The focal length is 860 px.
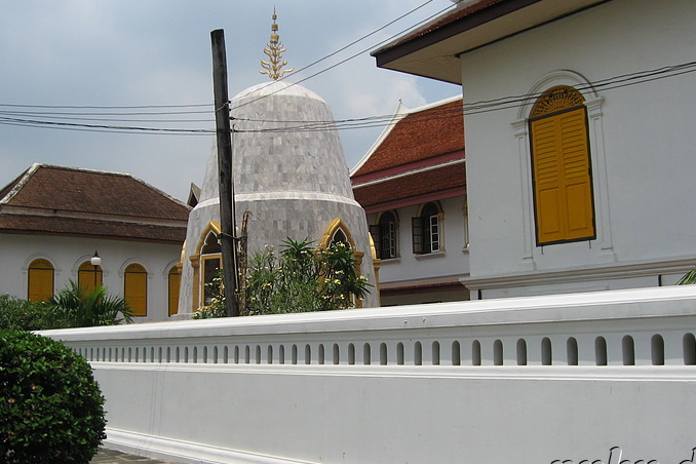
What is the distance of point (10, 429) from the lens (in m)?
6.48

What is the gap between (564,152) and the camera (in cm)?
1170

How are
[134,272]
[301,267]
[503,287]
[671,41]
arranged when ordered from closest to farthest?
[671,41], [503,287], [301,267], [134,272]

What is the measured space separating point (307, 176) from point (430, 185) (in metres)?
6.49

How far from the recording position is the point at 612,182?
11.1m

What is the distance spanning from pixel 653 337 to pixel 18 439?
4.57 meters

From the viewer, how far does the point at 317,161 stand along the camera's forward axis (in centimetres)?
1976

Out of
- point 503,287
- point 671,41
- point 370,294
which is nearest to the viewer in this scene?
point 671,41

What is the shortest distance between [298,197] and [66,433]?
41.2ft

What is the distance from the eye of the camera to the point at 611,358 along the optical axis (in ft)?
17.5

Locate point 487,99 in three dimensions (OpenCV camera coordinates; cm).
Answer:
(206, -197, 1277)

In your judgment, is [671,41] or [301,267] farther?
[301,267]

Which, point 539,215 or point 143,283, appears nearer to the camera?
point 539,215

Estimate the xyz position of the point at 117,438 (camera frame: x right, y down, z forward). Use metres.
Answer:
(-2.74, 2.46, 10.22)

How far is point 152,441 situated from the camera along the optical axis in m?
9.58

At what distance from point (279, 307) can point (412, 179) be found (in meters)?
13.5

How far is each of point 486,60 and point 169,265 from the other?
22.6 m

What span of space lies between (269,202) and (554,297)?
13.4 meters

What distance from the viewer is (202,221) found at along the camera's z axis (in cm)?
1946

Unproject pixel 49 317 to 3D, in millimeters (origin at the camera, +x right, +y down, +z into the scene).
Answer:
(-5876, 1690, 16858)

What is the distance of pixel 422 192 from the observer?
82.2ft

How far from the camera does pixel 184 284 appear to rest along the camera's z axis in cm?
2000

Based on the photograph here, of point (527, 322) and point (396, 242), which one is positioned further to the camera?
point (396, 242)
